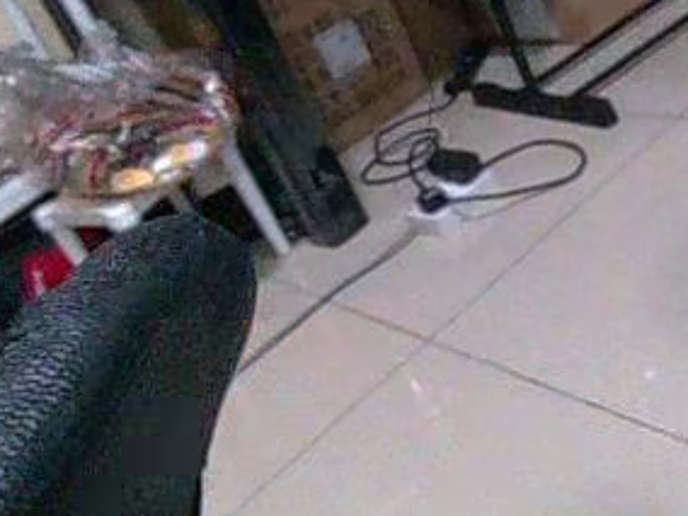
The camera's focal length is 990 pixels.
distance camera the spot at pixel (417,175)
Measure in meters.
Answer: ~1.729 m
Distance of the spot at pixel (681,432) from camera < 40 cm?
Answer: No
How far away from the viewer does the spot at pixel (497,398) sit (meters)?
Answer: ~1.134 m
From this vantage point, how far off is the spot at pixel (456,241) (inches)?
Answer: ~58.1 in
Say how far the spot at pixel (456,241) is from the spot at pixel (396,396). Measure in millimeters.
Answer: ~333 mm
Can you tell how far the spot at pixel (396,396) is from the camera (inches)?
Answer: ~48.3 in
